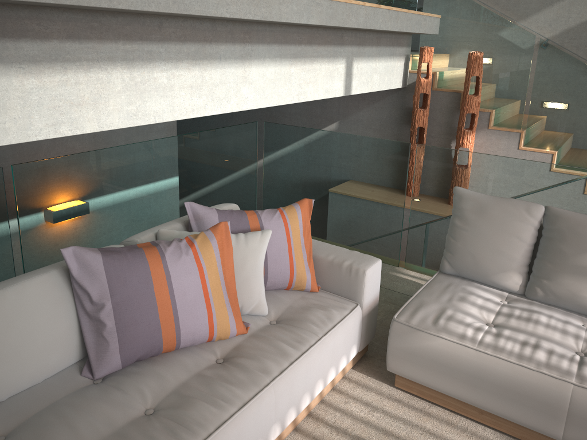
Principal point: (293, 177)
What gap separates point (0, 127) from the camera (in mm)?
2110

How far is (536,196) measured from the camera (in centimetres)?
325

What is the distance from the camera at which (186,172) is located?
12.4 feet

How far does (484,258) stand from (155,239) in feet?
5.69

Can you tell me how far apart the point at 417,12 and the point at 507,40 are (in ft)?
3.45

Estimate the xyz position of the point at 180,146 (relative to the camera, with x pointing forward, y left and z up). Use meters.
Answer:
(3.67, 0.82, 0.22)

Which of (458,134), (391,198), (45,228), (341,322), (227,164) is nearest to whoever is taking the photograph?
(341,322)

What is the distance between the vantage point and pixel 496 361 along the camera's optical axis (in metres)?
2.18

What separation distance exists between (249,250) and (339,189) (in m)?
1.79

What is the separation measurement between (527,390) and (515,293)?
2.36 feet

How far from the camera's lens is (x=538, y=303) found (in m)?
2.64

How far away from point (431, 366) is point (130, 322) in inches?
53.8

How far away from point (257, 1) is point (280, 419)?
2.15 meters

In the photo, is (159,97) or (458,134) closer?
(159,97)

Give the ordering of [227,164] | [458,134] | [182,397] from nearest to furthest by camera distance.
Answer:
[182,397] → [227,164] → [458,134]

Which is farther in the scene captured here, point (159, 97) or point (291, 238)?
point (159, 97)

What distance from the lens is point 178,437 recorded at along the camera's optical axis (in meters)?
1.66

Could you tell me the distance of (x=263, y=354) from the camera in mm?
2101

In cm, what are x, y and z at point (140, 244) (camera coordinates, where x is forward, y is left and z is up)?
(214, 65, -28)

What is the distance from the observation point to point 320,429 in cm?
226

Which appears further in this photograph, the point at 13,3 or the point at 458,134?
the point at 458,134

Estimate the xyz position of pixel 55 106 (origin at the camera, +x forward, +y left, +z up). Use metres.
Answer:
(2.29, 1.08, 0.32)

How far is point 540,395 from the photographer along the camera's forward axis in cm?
209
